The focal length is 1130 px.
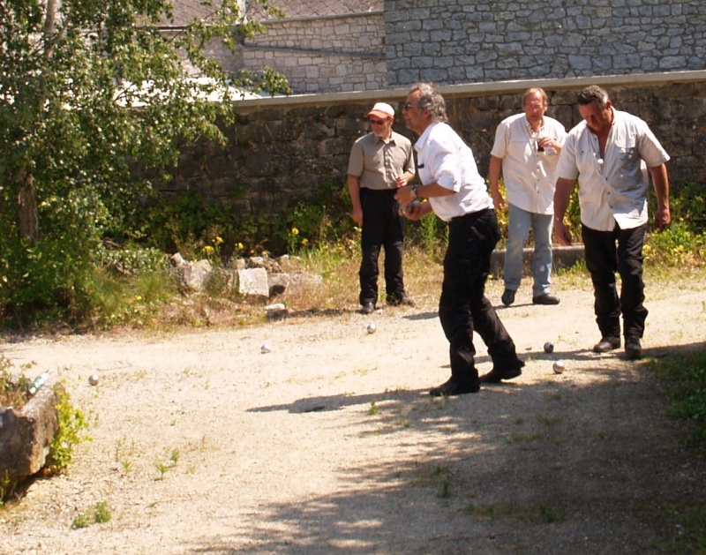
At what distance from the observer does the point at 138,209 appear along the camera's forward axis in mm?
14203

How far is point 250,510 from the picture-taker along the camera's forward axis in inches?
216

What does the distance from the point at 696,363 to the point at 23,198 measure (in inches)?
276

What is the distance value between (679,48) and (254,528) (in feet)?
70.7

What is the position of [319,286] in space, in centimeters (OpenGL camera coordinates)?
(-35, -9, -1183)

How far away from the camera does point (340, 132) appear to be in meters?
14.1

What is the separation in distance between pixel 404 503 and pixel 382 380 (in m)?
2.47

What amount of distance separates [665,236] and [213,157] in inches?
222

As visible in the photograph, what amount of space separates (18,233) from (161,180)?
7.70ft

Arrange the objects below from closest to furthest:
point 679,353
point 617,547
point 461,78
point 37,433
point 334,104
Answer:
point 617,547 → point 37,433 → point 679,353 → point 334,104 → point 461,78

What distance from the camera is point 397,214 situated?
10555 millimetres

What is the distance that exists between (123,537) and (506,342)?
291 cm

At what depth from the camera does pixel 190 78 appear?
12.2m

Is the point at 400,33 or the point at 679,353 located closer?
the point at 679,353

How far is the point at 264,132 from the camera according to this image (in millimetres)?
14289

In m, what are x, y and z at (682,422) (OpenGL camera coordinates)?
(1.80, -0.79, -6.17)

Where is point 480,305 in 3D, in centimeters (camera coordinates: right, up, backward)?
(80, -18, -710)

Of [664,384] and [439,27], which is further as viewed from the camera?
[439,27]

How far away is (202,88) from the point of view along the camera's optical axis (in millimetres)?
11773

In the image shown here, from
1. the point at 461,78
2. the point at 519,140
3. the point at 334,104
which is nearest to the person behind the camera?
the point at 519,140

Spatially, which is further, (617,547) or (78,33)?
(78,33)

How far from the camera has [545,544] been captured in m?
4.77

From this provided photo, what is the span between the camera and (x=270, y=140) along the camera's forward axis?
1430cm
